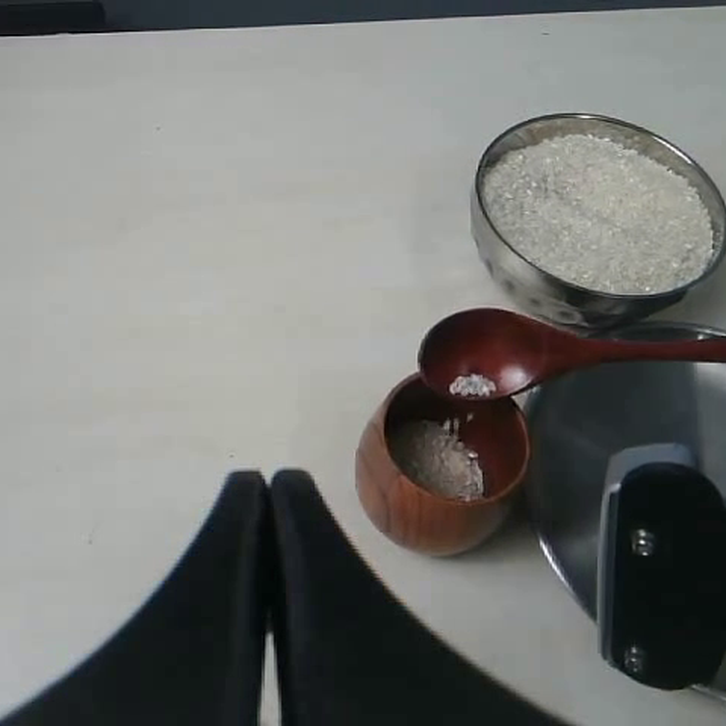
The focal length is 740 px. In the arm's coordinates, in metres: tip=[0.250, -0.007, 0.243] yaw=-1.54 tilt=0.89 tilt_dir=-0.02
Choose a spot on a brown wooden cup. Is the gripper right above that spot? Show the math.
Brown wooden cup: at (421, 521)
Going straight down, the gripper lands at: (227, 684)
Gap right in the image ≈ 0.082 m
Gap up in the image ≈ 0.060 m
Image right, in the arm's axes = (cos(yaw), sin(yaw)) = (cos(-1.54), sin(-1.54)) = (0.031, -1.000)
Image up, in the arm's axes = (-sin(yaw), cos(yaw)) = (1.000, 0.031)
Move = gap right * image right + gap up * image up = 0.082 * (0.031, -1.000) + 0.060 * (1.000, 0.031) = (0.063, -0.080) m
New position = tip + move = (0.250, -0.007) + (0.063, -0.080) = (0.313, -0.087) m
Distance to move = sqrt(0.063^2 + (-0.080)^2) = 0.102 m
Lined up (within 0.02 m)? 0.102 >= 0.02, so no
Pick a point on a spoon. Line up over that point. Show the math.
Spoon: at (511, 351)
Going straight down, the gripper lands at: (227, 684)
Gap right in the image ≈ 0.118 m
Gap up in the image ≈ 0.121 m
Image right, in the arm's axes = (cos(yaw), sin(yaw)) = (cos(-1.54), sin(-1.54)) = (0.031, -1.000)
Image up, in the arm's axes = (-sin(yaw), cos(yaw)) = (1.000, 0.031)
Move = gap right * image right + gap up * image up = 0.118 * (0.031, -1.000) + 0.121 * (1.000, 0.031) = (0.125, -0.114) m
New position = tip + move = (0.250, -0.007) + (0.125, -0.114) = (0.375, -0.121) m
Distance to move = sqrt(0.125^2 + (-0.114)^2) = 0.169 m
Already lined up (within 0.02 m)? 0.169 >= 0.02, so no
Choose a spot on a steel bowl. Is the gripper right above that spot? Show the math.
Steel bowl: at (566, 303)
Going straight down, the gripper lands at: (227, 684)
Gap right in the image ≈ 0.177 m
Gap up in the image ≈ 0.182 m
Image right, in the arm's axes = (cos(yaw), sin(yaw)) = (cos(-1.54), sin(-1.54)) = (0.031, -1.000)
Image up, in the arm's axes = (-sin(yaw), cos(yaw)) = (1.000, 0.031)
Move = gap right * image right + gap up * image up = 0.177 * (0.031, -1.000) + 0.182 * (1.000, 0.031) = (0.187, -0.171) m
New position = tip + move = (0.250, -0.007) + (0.187, -0.171) = (0.437, -0.178) m
Distance to move = sqrt(0.187^2 + (-0.171)^2) = 0.253 m
Lined up (within 0.02 m)? 0.253 >= 0.02, so no
